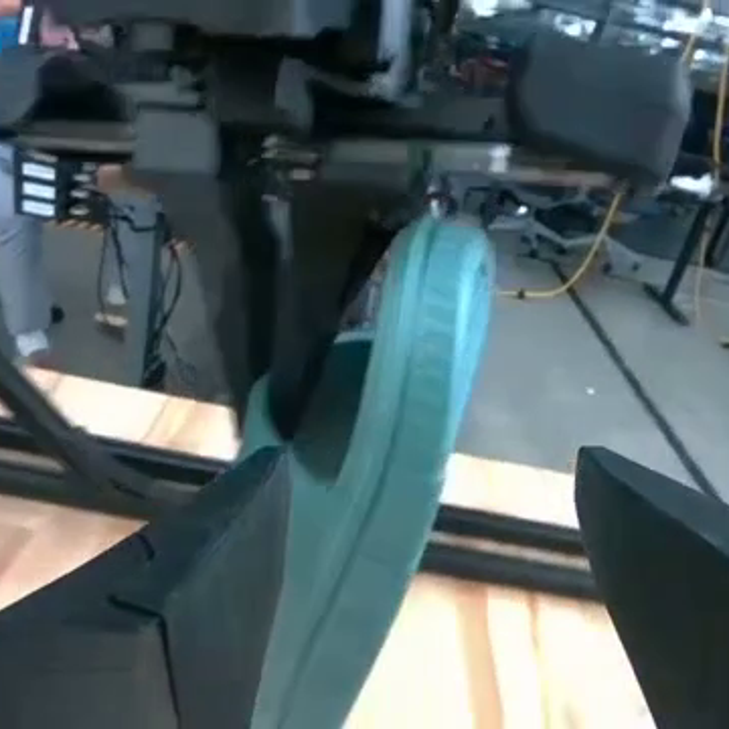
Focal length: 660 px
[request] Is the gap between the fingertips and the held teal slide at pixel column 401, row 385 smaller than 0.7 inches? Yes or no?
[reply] No.
